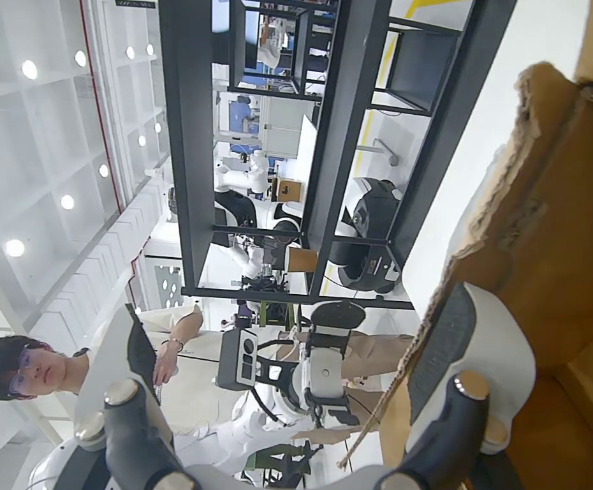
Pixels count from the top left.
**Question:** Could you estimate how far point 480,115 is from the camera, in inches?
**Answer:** 17.6 in.

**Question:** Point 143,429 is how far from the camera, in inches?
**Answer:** 2.7 in.

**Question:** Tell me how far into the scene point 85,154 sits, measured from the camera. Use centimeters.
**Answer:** 548.8 cm.

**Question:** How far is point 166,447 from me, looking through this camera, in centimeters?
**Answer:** 6.9 cm.

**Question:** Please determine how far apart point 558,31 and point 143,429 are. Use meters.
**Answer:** 0.496 m.

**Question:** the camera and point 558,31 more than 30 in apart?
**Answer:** No.

